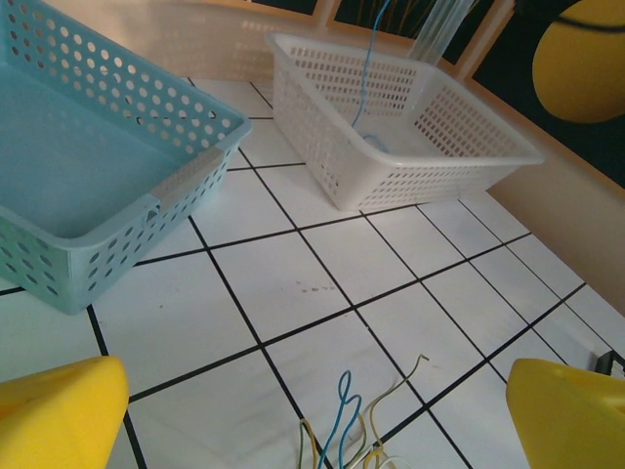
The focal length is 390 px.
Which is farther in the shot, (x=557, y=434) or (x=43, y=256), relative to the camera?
(x=43, y=256)

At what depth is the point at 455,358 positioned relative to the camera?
356mm

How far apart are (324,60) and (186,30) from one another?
18.4 centimetres

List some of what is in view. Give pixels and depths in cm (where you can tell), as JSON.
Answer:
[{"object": "cables", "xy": [351, 423]}, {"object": "blue basket", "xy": [88, 186], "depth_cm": 33.2}, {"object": "white basket", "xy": [391, 156], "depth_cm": 35.3}]

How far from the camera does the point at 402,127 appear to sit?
2.202 feet

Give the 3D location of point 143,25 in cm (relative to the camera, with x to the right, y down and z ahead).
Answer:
(-20.0, -25.1, 45.6)

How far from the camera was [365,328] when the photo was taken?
1.117 ft

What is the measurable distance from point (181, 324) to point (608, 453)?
260 millimetres

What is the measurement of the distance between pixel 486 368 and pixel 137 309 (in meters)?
0.31

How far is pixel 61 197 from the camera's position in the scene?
0.31m

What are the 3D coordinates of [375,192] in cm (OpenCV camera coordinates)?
(7.0, -4.7, 41.9)

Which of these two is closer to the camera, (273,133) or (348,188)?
(348,188)

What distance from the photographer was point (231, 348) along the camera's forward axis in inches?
11.09

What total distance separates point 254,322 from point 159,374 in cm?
7.9

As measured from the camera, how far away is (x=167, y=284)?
0.979 ft

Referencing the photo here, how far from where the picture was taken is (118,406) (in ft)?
0.30

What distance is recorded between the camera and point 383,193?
430mm

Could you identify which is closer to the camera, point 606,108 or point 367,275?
point 367,275
